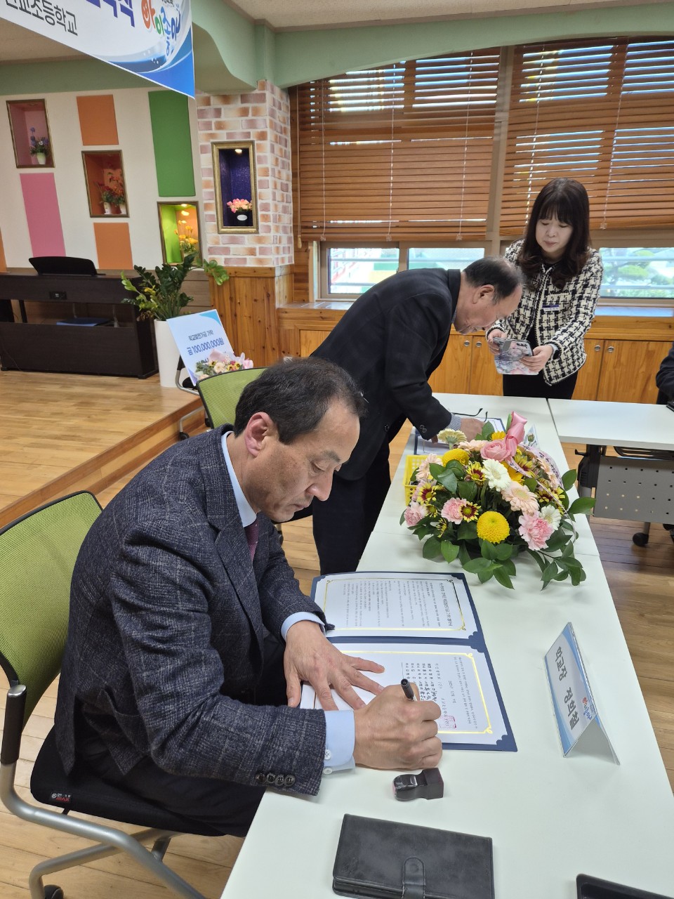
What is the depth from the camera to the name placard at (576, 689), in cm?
88.8
